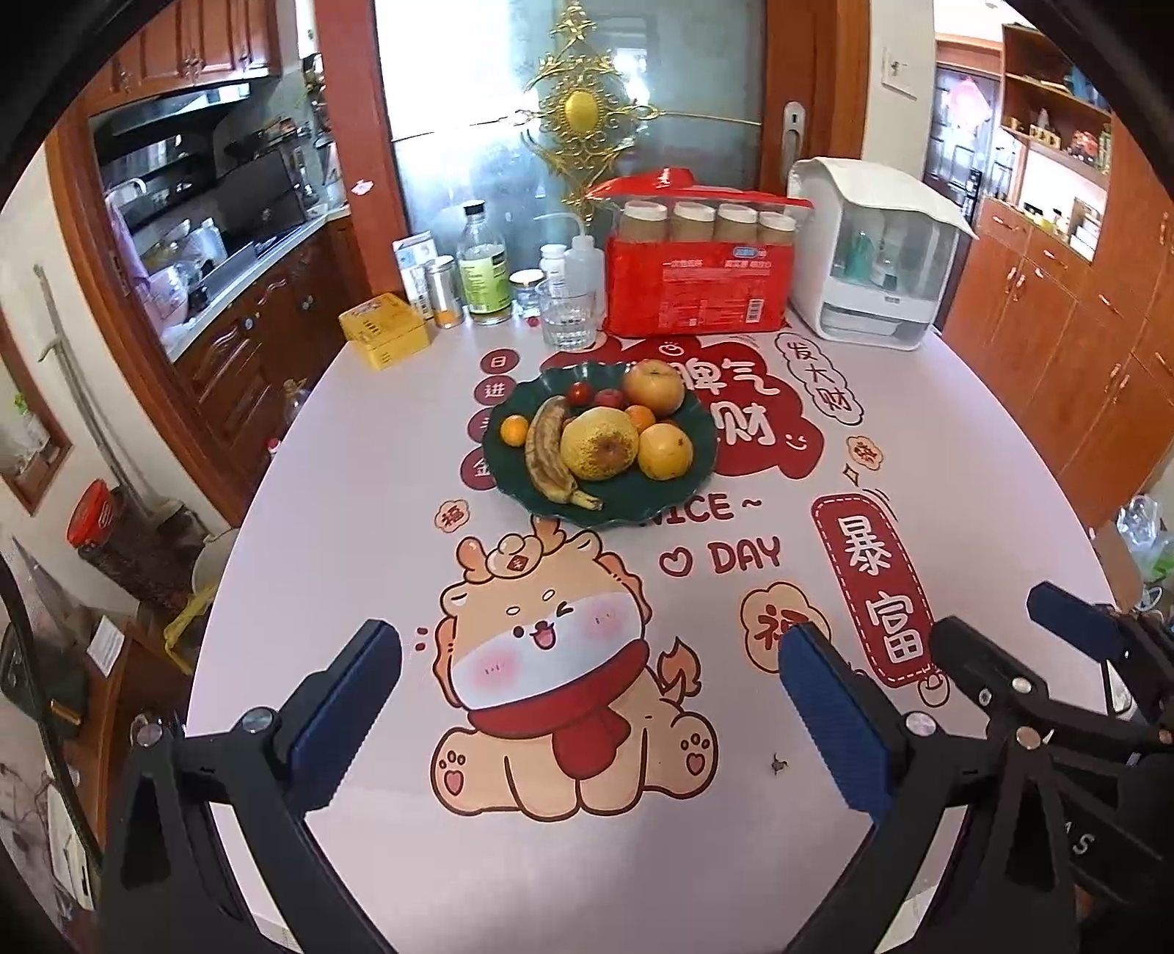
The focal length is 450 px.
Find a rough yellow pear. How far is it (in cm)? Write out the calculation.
Location: (599, 445)
Edges: (566, 467), (632, 421)
Size in pixels = sqrt((632 - 566)^2 + (467 - 421)^2) = 80 px
True size ≈ 7.2 cm
Depth = focal length * true size / size in pixels = 450 * 7.2 / 80 = 40.5 cm
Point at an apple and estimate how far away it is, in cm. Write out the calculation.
Location: (654, 387)
Edges: (626, 371), (683, 401)
Size in pixels = sqrt((683 - 626)^2 + (401 - 371)^2) = 64 px
True size ≈ 6.9 cm
Depth = focal length * true size / size in pixels = 450 * 6.9 / 64 = 48.5 cm
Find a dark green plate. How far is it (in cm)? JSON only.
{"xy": [514, 485], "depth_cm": 42.2}
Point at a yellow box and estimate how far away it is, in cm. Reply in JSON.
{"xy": [386, 327], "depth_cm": 60.3}
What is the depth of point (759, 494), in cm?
43.0
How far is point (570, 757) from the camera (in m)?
0.283
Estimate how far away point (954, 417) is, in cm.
50.8
